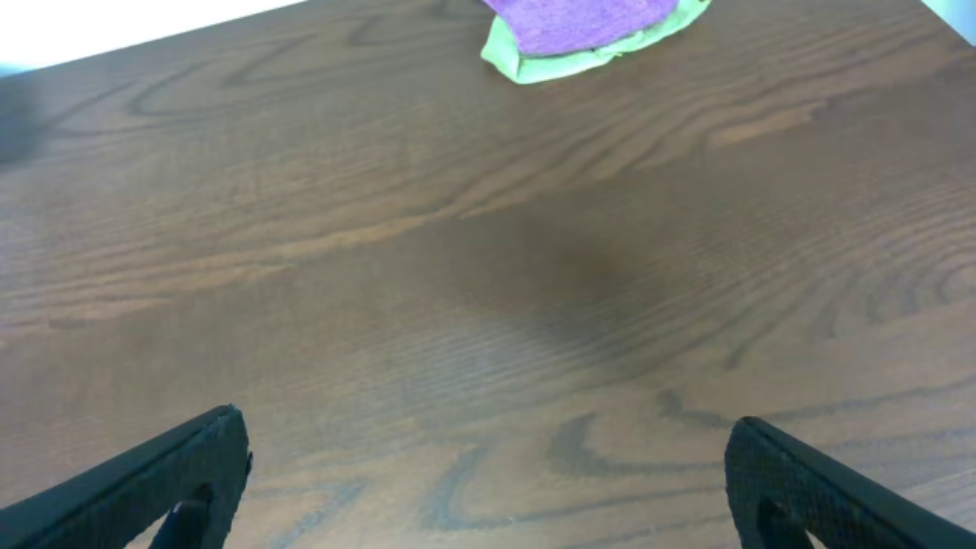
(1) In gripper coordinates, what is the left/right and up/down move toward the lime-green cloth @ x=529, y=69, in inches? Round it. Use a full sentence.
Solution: The alignment correction needed for the lime-green cloth @ x=529, y=69 in the tool frame is 2 inches right and 2 inches up.
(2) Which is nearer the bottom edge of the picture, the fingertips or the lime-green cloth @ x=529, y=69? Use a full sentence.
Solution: The fingertips are nearer the bottom of the picture than the lime-green cloth @ x=529, y=69.
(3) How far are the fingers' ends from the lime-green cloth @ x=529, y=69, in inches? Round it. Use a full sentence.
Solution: The gap between the jaw tips and the lime-green cloth is about 18 inches.
